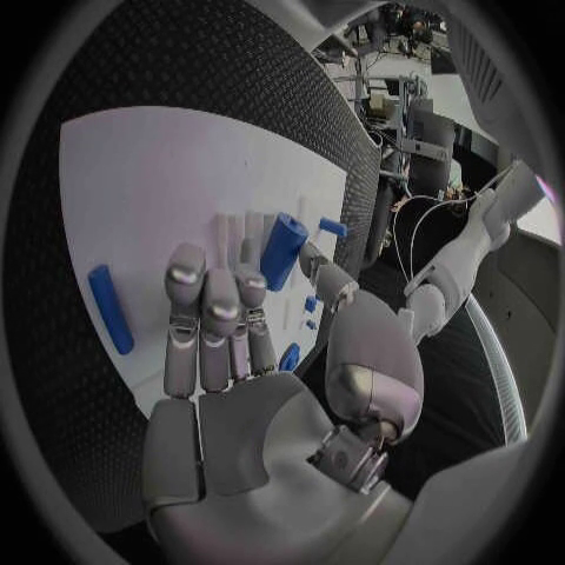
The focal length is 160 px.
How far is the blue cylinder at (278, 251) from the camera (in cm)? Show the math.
Actual span ≈ 2.9 cm
Edge pixels: (266, 246), (294, 259)
Span in the image = sqrt((294 - 266)^2 + (259 - 246)^2) = 31 px
Depth = focal length * actual span / span in the image = 160 * 2.9 / 31 = 15.0 cm
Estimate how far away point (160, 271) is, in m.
0.10
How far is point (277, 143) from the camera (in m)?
0.14
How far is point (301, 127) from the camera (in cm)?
15.6
